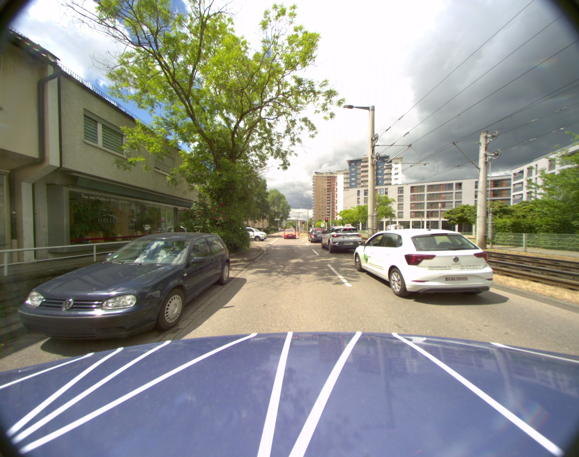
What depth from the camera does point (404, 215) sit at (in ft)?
225

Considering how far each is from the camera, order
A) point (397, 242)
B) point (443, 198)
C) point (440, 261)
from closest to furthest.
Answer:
point (440, 261) < point (397, 242) < point (443, 198)

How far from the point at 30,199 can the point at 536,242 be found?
25.2 metres

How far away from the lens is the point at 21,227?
6252 mm

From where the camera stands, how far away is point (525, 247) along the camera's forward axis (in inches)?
451

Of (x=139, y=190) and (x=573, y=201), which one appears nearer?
(x=139, y=190)

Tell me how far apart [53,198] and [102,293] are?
7.23m

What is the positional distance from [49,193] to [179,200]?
710cm

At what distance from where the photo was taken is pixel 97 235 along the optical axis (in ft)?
28.3

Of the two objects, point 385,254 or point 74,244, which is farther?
point 74,244

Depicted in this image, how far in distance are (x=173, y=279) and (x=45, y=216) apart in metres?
7.55

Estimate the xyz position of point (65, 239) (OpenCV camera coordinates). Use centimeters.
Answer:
(-785, 32, 710)

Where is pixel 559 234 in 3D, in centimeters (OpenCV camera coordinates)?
(1576, 24, 1192)

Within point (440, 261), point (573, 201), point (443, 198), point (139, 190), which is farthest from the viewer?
point (443, 198)

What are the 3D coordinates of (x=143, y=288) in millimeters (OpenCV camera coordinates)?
(-2117, 830, 2936)

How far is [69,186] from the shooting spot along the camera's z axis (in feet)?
25.4

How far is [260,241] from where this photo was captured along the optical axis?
2335 centimetres

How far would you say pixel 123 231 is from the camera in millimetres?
10299

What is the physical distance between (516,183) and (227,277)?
75.6 meters

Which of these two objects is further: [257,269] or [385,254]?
[257,269]

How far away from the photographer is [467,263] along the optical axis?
3753mm

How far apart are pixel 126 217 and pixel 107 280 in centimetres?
928

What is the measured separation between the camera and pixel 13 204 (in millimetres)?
6163
